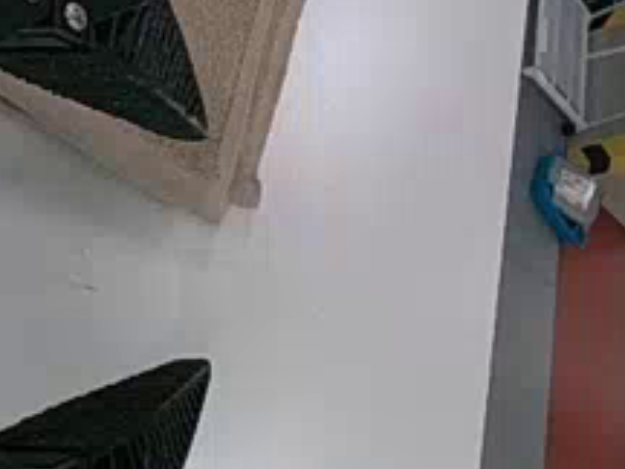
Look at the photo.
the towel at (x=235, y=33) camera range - 304 mm
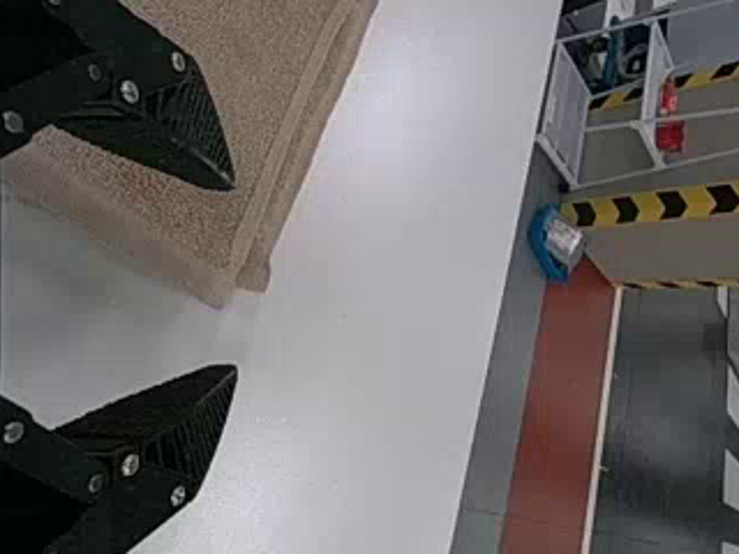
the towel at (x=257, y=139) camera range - 258 mm
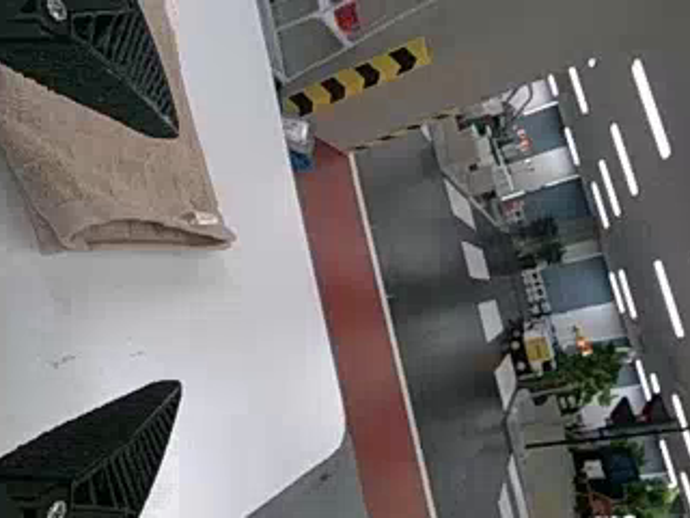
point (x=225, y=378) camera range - 384 mm
